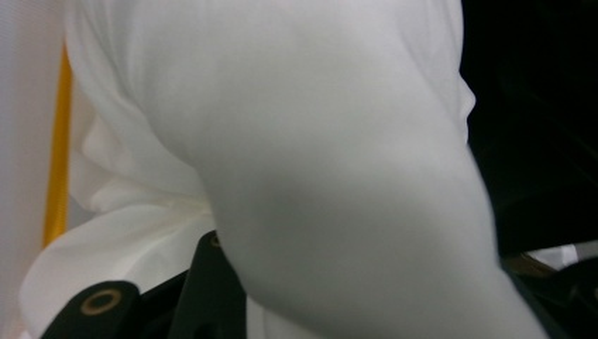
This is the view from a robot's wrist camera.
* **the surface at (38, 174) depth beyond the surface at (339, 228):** 6.5 cm
